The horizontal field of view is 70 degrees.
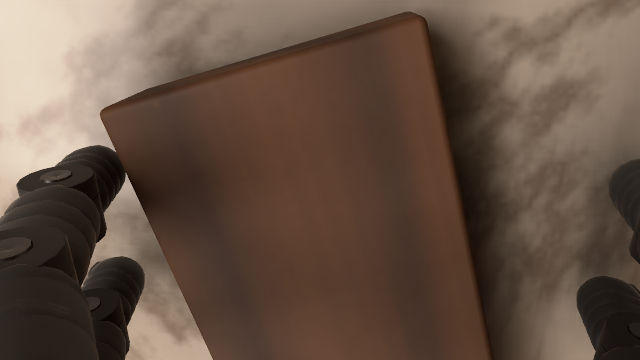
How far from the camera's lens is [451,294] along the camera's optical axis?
0.121 m

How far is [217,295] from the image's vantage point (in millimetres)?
128

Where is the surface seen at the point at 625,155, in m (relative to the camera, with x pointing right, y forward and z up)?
(0.087, 0.131, 0.007)

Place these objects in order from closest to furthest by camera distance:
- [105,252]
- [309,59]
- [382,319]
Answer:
1. [309,59]
2. [382,319]
3. [105,252]

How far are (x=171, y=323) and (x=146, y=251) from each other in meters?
0.031

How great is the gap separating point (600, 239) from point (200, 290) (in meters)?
0.121

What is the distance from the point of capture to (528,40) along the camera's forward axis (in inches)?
4.81

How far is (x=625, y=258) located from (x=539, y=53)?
0.235 ft

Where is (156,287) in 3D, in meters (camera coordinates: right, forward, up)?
(-0.058, 0.163, -0.038)

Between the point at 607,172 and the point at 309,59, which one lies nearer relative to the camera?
the point at 309,59

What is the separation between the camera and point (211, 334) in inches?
5.24

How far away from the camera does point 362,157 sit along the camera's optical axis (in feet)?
0.357

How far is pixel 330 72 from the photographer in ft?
0.335

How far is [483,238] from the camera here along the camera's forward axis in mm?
145

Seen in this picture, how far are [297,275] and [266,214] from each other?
1.9cm

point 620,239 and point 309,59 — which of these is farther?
point 620,239

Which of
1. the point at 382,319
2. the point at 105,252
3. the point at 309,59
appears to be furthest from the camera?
the point at 105,252

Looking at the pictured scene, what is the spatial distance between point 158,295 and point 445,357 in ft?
0.328

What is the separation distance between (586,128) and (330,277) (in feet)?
0.272

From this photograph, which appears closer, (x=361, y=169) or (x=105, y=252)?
(x=361, y=169)

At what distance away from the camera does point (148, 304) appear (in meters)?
0.167

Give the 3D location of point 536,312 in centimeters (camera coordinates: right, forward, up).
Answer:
(7.2, 15.3, -4.4)

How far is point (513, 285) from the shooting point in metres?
0.150
